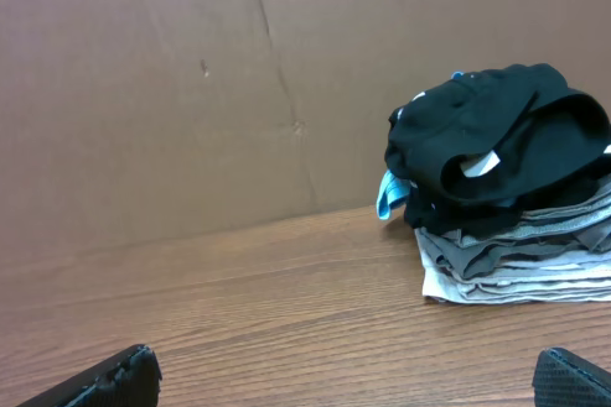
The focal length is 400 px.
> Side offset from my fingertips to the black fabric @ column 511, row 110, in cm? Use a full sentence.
The off-center distance of the black fabric @ column 511, row 110 from the gripper centerline is 14 cm right.
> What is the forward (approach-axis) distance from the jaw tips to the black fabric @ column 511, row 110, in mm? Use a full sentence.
The gripper's remaining advance to be level with the black fabric @ column 511, row 110 is 293 mm.
